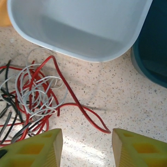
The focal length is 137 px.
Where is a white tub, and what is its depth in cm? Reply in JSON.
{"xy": [77, 31], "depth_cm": 21.7}
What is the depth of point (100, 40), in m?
0.213
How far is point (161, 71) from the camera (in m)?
0.211
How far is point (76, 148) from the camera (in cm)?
23.0
